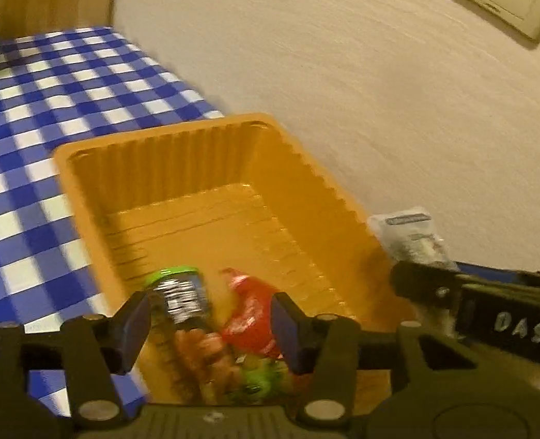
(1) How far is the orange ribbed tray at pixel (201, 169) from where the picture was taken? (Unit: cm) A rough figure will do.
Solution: 35 centimetres
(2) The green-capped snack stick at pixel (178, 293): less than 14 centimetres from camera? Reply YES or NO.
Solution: NO
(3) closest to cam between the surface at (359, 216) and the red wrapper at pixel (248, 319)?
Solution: the red wrapper at pixel (248, 319)
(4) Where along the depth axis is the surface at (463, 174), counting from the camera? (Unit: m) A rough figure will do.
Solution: 0.30 metres
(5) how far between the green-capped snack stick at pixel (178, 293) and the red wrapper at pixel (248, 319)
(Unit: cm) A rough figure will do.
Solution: 5 centimetres
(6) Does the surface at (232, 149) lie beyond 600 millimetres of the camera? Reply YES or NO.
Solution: NO
